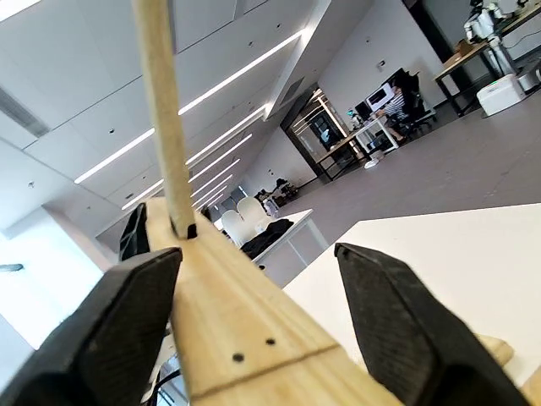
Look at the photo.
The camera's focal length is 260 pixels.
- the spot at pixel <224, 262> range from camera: 112 mm
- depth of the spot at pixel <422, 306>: 61 mm
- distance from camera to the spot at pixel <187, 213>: 127 mm
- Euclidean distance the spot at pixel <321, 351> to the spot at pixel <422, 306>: 29 mm
